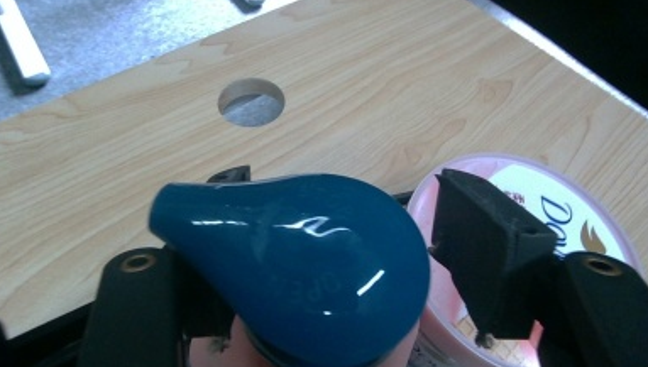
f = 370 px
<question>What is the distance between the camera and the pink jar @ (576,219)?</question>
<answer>16.0 cm.</answer>
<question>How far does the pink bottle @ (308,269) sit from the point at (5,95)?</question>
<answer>136.7 cm.</answer>
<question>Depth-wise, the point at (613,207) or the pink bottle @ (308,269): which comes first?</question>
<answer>The pink bottle @ (308,269).</answer>
